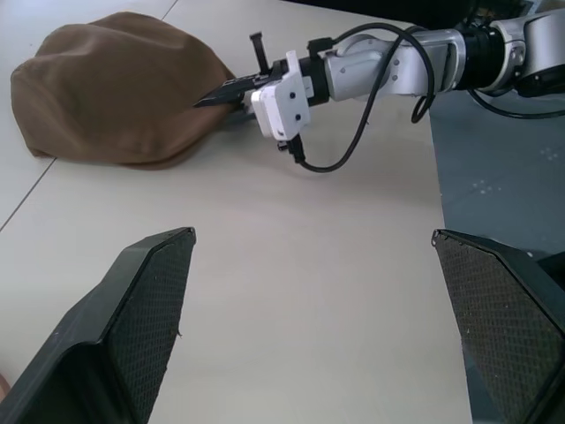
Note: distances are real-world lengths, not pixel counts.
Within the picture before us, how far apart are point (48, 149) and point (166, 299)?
1.101 ft

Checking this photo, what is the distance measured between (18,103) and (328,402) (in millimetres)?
389

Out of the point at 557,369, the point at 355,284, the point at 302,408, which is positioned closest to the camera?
the point at 557,369

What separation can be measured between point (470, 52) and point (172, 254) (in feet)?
1.125

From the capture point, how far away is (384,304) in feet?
0.941

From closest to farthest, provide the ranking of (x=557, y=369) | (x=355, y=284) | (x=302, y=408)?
(x=557, y=369), (x=302, y=408), (x=355, y=284)

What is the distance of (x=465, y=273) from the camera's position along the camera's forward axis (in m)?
0.086

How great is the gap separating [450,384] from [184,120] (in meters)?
0.324

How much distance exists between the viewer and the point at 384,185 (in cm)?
36.4

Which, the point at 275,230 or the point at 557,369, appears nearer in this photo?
the point at 557,369

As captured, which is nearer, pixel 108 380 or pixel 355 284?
pixel 108 380

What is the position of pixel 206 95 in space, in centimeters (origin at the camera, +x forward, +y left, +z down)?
(35.3, 7.7, -12.0)

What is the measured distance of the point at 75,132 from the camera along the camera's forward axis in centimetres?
32.2

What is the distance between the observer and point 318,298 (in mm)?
285

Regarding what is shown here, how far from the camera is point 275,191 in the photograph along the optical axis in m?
0.347

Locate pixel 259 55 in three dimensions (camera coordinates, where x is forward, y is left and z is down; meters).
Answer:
(0.339, 0.021, -0.155)

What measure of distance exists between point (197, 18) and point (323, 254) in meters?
0.430

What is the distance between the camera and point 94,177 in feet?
1.109

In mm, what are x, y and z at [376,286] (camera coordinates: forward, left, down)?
(296, -81, 62)

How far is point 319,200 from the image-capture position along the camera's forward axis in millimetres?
346

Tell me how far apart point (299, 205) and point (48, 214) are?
230mm

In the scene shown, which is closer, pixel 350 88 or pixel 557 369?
pixel 557 369

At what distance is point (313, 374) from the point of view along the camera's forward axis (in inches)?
9.80
